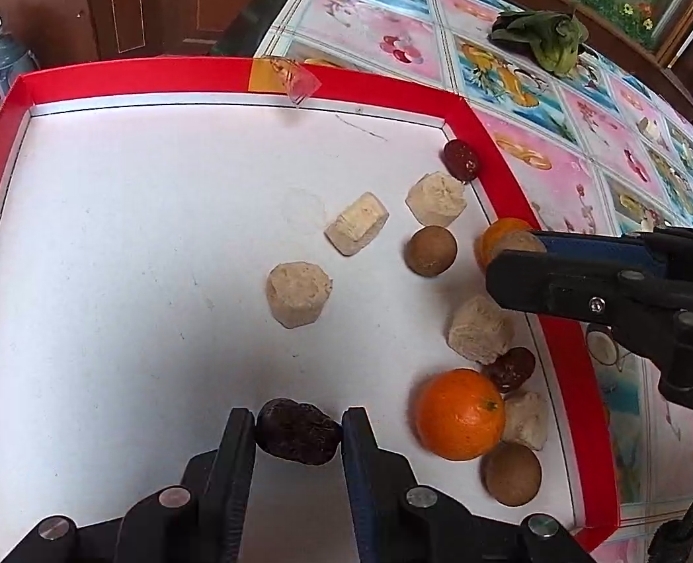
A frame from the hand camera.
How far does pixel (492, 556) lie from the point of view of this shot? 6.3 centimetres
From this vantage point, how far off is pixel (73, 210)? 14.5 centimetres
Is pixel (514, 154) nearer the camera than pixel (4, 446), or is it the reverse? Pixel (4, 446)
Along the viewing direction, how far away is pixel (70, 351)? 12.1 centimetres
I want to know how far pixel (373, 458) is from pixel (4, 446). 12.7 centimetres
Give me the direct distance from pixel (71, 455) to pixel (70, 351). 3.8 centimetres
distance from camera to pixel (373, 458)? 9.2 centimetres
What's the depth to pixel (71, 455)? 10.5 centimetres
